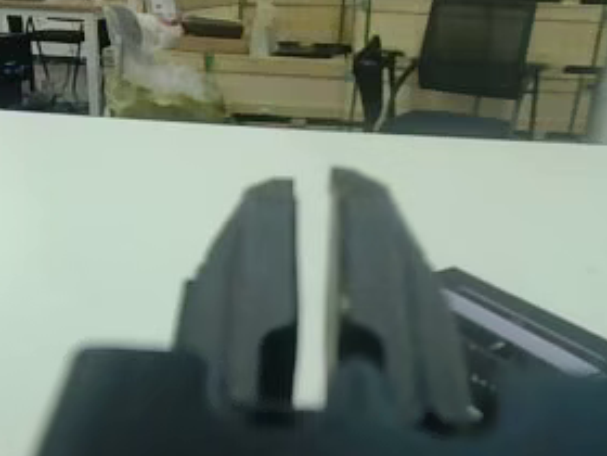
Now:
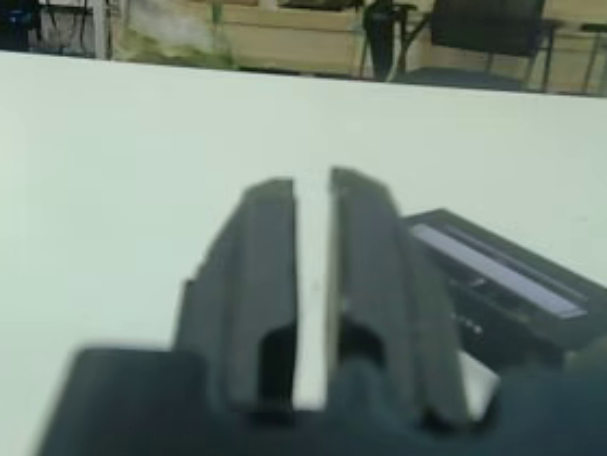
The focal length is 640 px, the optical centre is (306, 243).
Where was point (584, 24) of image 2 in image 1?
[567, 67]
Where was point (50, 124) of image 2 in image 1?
[53, 182]
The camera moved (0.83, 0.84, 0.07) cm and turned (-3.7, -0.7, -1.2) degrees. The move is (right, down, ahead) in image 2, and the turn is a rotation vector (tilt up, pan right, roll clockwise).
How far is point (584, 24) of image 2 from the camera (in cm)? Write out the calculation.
In image 1: (567, 67)
Lens distortion: small
With the camera's turn undone = (567, 67) rotated by (3.7, 0.7, 1.2) degrees = (586, 26)
Disparity in x = 586 - 584 = 2 px, too small to triangulate
Estimated depth: about 265.1 cm
